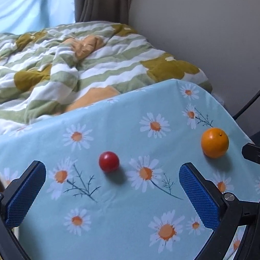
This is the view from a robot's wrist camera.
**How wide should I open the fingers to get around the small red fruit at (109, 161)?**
A grasp on the small red fruit at (109, 161) requires a jaw opening of about 31 mm.

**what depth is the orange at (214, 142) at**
The camera's distance to the orange at (214, 142) comes out to 235 mm.

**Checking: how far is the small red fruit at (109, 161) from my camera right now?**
As far as I can tell, the small red fruit at (109, 161) is 223 mm from the camera.

